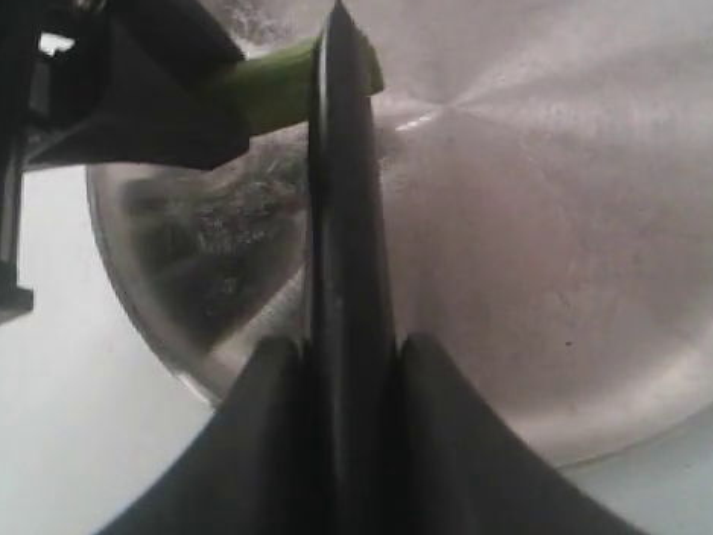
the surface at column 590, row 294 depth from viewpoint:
24 centimeters
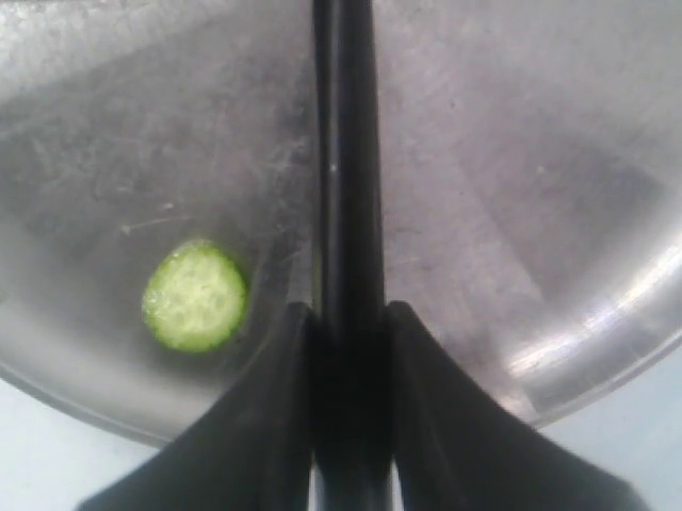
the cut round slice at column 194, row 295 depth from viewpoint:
13 centimeters
